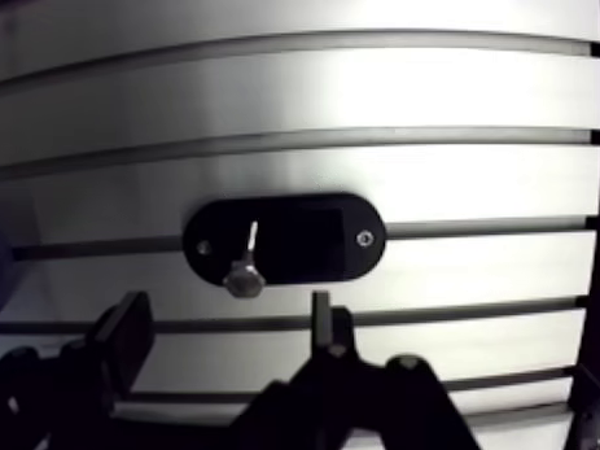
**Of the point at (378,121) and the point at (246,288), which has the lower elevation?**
the point at (378,121)

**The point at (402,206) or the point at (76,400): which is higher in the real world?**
the point at (76,400)

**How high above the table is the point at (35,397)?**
0.155 m

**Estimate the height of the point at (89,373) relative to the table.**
0.148 m

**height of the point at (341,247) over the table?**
0.016 m

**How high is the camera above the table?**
0.249 m

